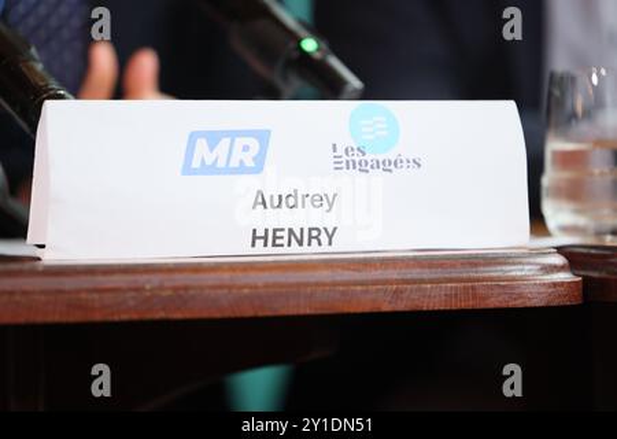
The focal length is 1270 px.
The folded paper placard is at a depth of seven hundred sixty-four millimetres.
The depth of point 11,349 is seven hundred forty-nine millimetres.
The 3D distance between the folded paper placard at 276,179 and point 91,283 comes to one hundred thirty-four millimetres.
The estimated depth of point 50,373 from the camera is seven hundred eighty-two millimetres.
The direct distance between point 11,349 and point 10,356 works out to four millimetres.
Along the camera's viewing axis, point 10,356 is seven hundred forty-nine millimetres out.
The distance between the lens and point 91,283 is six hundred ninety-seven millimetres.
